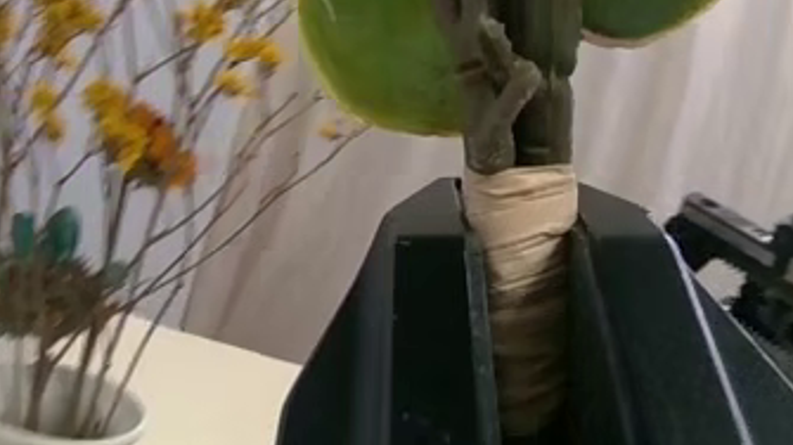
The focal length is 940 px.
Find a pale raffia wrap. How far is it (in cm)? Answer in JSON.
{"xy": [519, 209], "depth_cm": 8.3}
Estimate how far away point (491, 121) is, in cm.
8.5
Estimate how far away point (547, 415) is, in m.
0.08
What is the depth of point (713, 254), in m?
0.27
